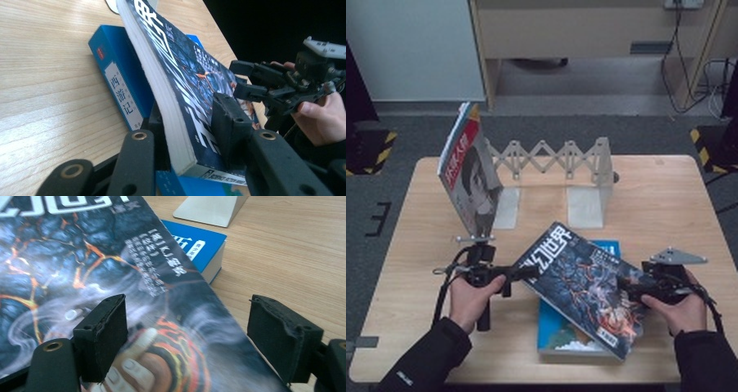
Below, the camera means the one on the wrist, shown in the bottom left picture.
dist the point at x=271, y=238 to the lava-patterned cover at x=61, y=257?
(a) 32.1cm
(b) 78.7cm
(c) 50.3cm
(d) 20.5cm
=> d
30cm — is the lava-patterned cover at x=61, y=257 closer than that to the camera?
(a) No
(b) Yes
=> b
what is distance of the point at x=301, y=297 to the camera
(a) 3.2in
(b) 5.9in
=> b
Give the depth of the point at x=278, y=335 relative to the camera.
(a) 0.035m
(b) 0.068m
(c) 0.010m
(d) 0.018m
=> b
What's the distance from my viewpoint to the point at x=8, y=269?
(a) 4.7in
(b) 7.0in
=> a
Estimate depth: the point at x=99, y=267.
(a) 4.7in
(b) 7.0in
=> a
